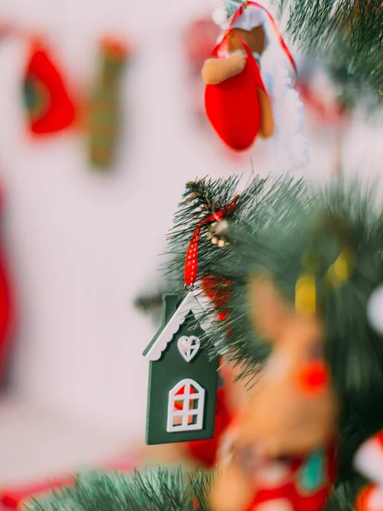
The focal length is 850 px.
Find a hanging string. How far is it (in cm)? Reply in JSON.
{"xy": [196, 241], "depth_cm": 47.3}
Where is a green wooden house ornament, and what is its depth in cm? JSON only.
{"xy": [181, 376], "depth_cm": 49.5}
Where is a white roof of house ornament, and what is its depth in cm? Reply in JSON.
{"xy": [177, 323], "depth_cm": 49.0}
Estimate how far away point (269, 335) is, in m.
0.440
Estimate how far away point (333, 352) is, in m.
0.427
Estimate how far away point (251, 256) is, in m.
0.451
